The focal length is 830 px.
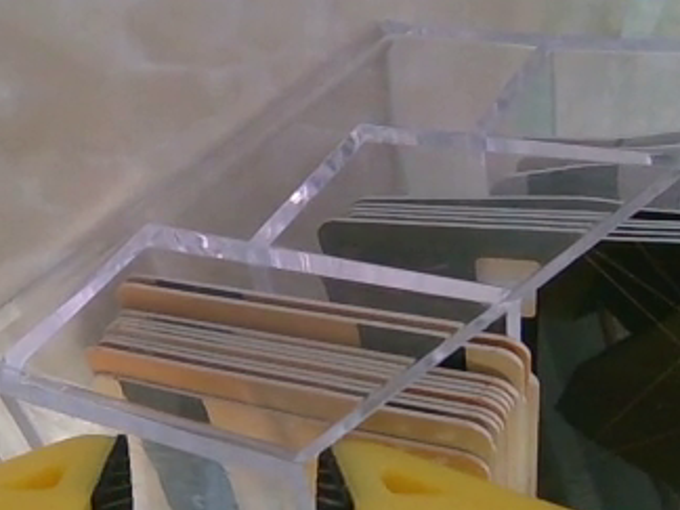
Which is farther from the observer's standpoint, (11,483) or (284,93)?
(284,93)

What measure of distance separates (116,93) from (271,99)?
32 millimetres

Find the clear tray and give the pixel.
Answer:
(317, 265)

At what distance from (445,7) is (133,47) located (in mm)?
77

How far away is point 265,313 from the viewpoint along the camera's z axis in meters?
0.107

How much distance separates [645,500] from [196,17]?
0.105 m

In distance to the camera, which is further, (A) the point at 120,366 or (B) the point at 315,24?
(B) the point at 315,24

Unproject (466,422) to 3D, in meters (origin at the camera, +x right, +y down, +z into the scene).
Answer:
(0.014, 0.019, 0.099)

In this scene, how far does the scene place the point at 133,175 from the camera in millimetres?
116

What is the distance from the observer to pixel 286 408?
0.098 metres

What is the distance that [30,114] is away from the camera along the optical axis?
0.324ft

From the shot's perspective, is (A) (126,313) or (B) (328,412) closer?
(B) (328,412)

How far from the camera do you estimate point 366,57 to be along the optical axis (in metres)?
0.149

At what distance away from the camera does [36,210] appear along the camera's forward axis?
105mm

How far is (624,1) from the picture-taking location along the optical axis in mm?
229

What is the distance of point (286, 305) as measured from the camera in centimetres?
10.7

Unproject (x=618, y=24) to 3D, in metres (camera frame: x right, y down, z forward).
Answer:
(0.075, -0.063, 0.232)
